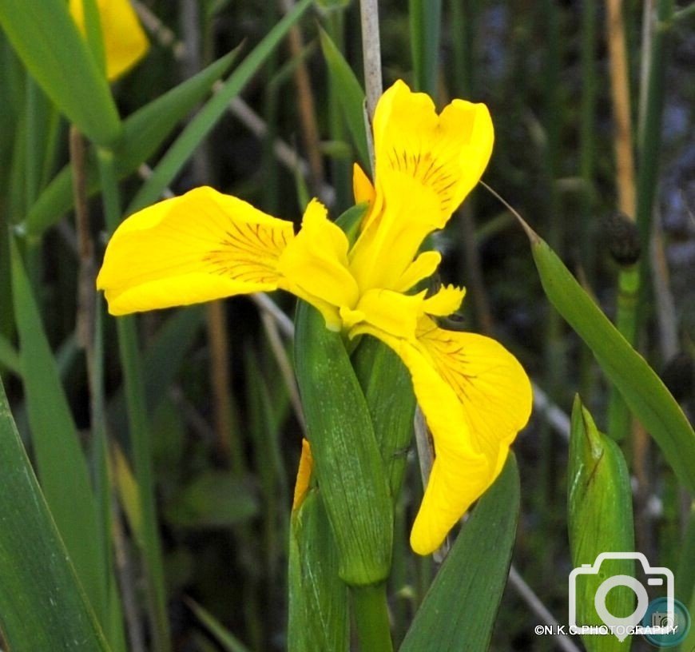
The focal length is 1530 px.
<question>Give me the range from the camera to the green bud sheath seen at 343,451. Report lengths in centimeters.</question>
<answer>I'd estimate 30.6 cm.</answer>
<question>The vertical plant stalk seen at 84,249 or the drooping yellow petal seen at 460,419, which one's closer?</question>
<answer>Pretty sure it's the drooping yellow petal.</answer>
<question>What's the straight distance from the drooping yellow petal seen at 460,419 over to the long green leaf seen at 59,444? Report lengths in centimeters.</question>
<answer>Around 15.0 cm.</answer>
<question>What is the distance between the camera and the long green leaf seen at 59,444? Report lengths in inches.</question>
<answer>Maybe 15.7 in.</answer>
